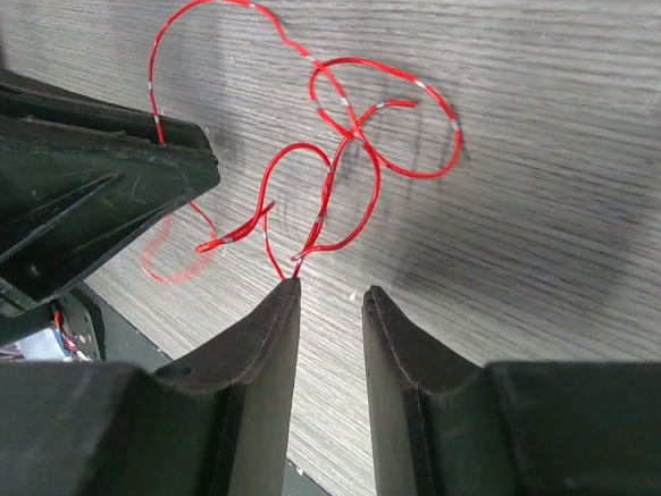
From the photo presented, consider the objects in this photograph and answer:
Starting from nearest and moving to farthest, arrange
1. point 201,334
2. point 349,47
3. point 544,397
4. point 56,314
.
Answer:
point 544,397 < point 349,47 < point 201,334 < point 56,314

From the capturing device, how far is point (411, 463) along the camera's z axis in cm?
6.1

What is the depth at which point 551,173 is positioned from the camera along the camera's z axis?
106 mm

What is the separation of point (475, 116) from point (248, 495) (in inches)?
3.91

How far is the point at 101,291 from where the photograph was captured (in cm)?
35.3

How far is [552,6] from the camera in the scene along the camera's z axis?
9.4 centimetres

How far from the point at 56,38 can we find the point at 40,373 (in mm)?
288

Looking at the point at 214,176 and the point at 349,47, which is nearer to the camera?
the point at 349,47

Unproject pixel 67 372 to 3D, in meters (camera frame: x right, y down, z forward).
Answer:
(-0.020, 0.010, 0.035)

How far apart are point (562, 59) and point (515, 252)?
0.049 metres

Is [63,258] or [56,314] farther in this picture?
[56,314]

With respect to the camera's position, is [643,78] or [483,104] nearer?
[643,78]

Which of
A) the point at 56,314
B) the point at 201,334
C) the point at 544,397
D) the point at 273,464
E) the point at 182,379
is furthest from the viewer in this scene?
the point at 56,314

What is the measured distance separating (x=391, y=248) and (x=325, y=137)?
4.3 centimetres

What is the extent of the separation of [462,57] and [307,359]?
14.1 centimetres

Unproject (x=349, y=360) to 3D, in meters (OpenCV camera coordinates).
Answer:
(0.008, 0.046, 0.182)

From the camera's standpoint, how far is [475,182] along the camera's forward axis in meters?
0.120

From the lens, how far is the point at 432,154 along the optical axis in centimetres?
12.5

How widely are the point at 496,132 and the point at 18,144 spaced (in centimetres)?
13.3

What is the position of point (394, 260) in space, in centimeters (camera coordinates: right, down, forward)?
(2.1, 0.4, 14.8)

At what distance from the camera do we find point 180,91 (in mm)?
193

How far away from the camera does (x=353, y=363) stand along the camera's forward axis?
0.180 metres

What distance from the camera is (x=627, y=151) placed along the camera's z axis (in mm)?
94
